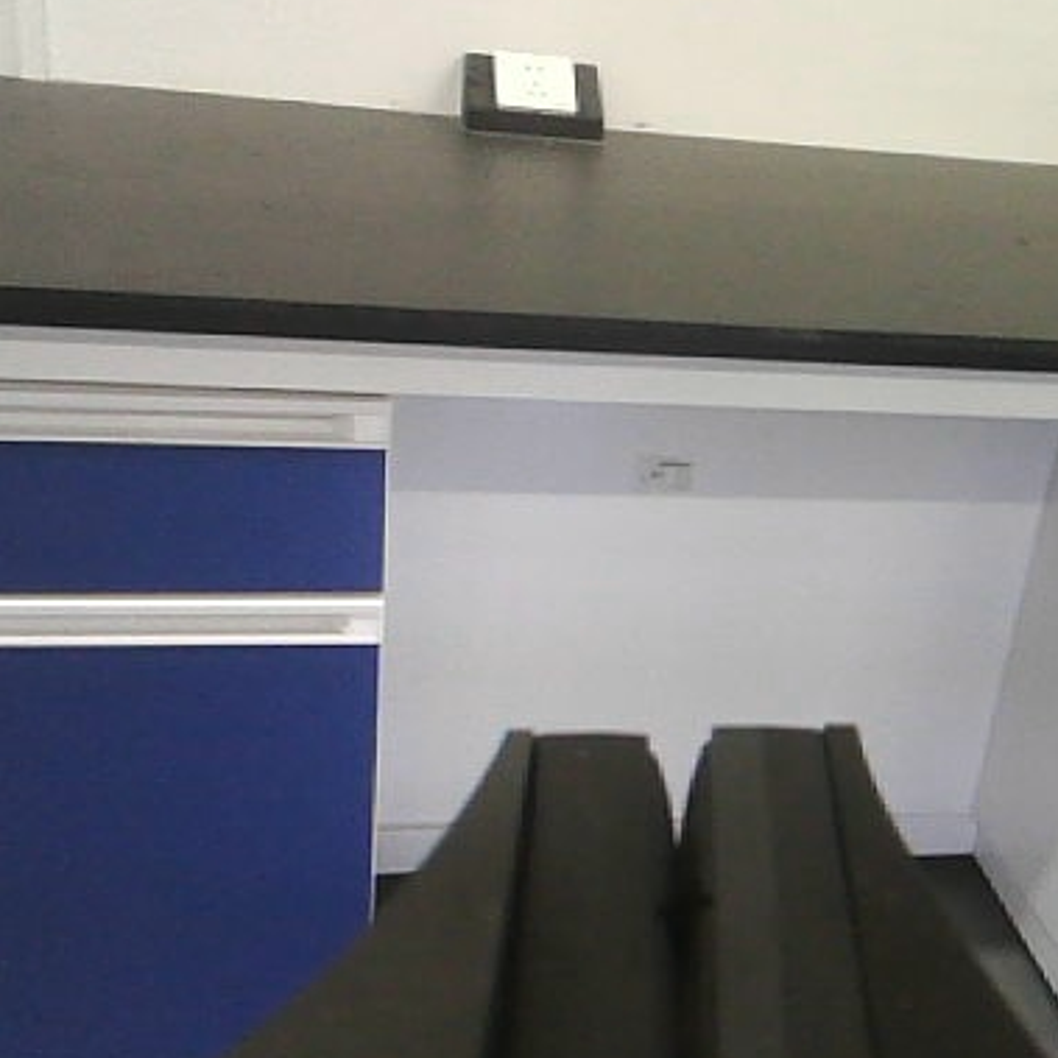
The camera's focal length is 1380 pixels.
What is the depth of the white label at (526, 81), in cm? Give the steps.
Real size ≈ 8.4 cm
Opposite edges: (496, 80), (574, 85)
Size in the image = √((574 - 496)² + (85 - 80)²) = 78 px
Depth = focal length · real size / size in the image = 1380 · 8.4 / 78 = 148.6 cm
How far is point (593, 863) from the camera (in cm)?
9.9
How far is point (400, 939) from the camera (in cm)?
8.7
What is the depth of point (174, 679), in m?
0.966
